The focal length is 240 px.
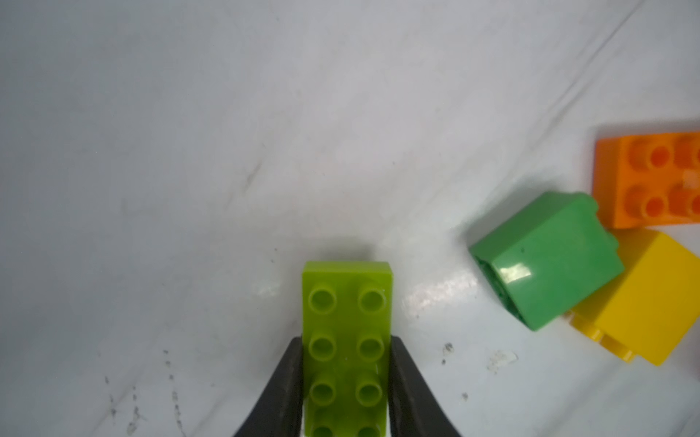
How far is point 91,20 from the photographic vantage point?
3.42 inches

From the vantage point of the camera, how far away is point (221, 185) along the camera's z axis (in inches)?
3.73

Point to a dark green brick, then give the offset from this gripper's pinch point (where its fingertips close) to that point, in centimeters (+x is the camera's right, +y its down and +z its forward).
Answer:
(545, 261), offset (6.9, -3.5, -1.1)

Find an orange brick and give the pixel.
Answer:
(651,177)

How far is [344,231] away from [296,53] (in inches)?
2.53

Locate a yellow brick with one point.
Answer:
(644, 299)

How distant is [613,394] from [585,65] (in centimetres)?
13.2

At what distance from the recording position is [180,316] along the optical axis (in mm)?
101

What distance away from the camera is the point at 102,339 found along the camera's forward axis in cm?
10.2

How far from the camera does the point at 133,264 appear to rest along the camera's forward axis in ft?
0.32

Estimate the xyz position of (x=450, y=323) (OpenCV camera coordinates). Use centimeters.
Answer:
(4.4, 4.4, 10.3)

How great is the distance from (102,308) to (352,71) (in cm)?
13.4

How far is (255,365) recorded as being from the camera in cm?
10.5

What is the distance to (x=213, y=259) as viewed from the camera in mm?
98

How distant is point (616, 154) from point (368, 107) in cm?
9.1

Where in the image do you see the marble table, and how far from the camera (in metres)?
(190, 152), 0.093 metres

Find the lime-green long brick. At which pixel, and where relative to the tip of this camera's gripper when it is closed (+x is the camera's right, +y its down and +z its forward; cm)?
[347, 299], offset (0.0, -2.4, -1.6)

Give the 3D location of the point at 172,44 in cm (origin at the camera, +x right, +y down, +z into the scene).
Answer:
(-6.3, -5.7, 8.8)

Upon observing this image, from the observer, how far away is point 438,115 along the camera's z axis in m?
0.09
